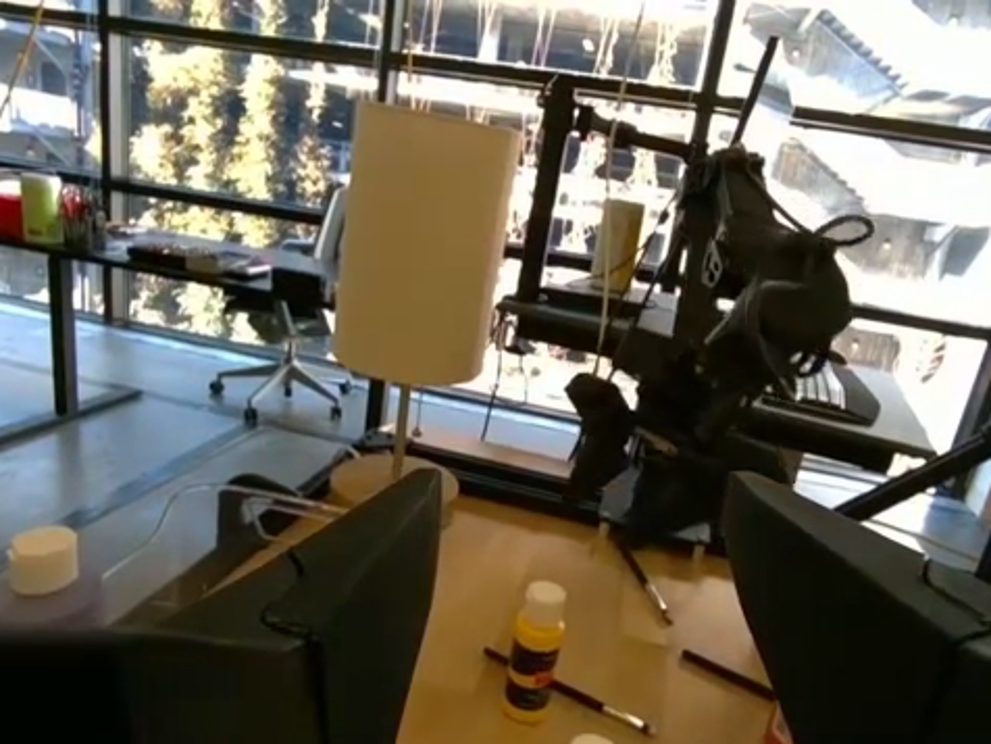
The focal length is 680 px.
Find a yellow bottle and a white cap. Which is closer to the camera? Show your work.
Yellow bottle: at (538, 636), depth: about 46.0 cm
White cap: at (42, 551), depth: about 31.2 cm
Compare the depths: 31.2 < 46.0
Closer: white cap
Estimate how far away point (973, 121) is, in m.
2.916
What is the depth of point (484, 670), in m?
0.525
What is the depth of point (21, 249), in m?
2.118
